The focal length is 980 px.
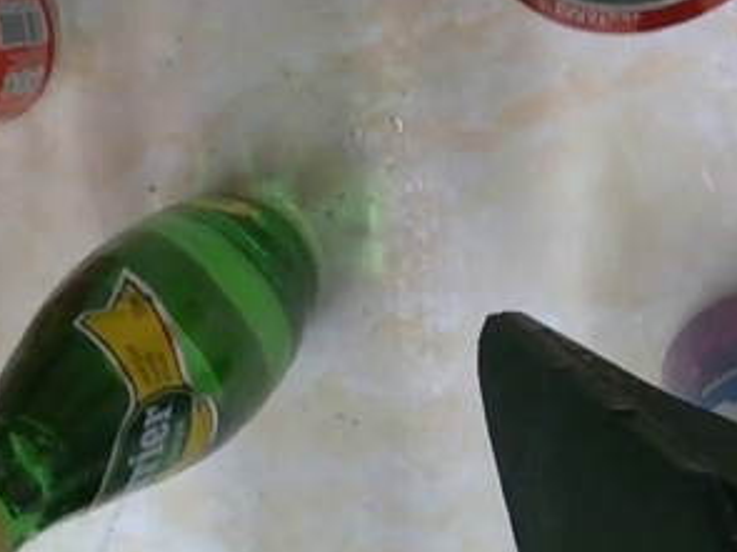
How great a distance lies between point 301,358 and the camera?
355 millimetres

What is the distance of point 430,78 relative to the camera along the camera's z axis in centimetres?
31.4

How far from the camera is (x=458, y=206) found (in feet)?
1.07

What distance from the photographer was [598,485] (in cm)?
11.0

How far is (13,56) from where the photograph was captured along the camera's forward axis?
1.001ft

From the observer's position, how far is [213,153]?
13.31 inches

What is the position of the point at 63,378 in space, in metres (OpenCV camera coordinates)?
(-0.070, 0.024, 0.221)

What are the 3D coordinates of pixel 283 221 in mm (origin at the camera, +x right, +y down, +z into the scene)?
(-29, -19, 331)

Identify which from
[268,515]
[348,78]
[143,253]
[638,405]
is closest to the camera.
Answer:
[638,405]

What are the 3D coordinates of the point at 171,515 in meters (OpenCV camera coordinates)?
(-0.078, 0.094, 0.389)

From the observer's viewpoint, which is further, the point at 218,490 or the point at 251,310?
the point at 218,490

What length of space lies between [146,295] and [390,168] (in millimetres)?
110

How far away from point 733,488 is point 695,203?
23.5cm

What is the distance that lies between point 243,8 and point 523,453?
0.23 meters

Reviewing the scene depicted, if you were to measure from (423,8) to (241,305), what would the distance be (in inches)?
4.42

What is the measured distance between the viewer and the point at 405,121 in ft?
1.05

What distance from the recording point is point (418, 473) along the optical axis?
1.174ft

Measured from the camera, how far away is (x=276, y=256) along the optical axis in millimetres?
305

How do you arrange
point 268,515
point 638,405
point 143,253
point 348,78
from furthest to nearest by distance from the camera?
point 268,515
point 348,78
point 143,253
point 638,405

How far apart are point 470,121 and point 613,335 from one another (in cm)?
8.1

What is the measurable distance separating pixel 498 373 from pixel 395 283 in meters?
0.19

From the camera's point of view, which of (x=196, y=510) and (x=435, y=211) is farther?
(x=196, y=510)

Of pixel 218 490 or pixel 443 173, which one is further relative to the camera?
pixel 218 490
